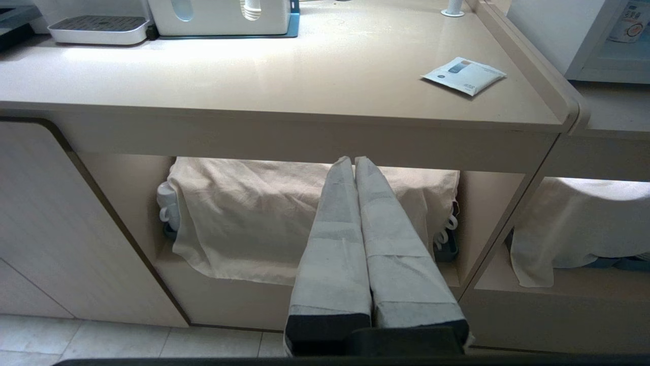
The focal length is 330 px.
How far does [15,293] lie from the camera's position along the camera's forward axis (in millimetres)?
1071

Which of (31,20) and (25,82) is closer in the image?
(25,82)

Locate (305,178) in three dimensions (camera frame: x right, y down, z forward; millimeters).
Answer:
(-47, -25, 848)

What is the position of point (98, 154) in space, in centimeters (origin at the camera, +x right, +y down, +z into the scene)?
(-45.1, -6.6, 65.7)

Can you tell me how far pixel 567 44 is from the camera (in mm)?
537

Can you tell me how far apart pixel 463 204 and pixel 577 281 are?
1.193 ft

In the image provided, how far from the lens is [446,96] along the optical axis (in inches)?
21.05

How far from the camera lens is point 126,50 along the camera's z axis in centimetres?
67.1

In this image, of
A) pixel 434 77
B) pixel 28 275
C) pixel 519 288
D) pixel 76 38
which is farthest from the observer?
pixel 28 275

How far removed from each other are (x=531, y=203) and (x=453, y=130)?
483 millimetres

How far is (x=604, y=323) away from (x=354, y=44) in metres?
1.009

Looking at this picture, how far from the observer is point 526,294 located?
33.12 inches

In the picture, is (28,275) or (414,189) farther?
(28,275)

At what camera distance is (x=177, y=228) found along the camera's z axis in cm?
88.3

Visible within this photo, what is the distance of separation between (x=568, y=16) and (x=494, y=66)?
126mm

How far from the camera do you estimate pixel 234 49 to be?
673mm

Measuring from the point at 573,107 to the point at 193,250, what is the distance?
2.847 ft

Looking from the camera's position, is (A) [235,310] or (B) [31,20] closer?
(B) [31,20]

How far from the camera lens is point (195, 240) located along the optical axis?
884 millimetres

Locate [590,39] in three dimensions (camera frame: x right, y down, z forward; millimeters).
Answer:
(406, -225, 500)

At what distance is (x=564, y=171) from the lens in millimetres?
548

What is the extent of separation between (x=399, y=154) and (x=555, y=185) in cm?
48.4

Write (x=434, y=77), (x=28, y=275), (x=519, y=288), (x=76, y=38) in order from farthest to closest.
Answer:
(x=28, y=275), (x=519, y=288), (x=76, y=38), (x=434, y=77)
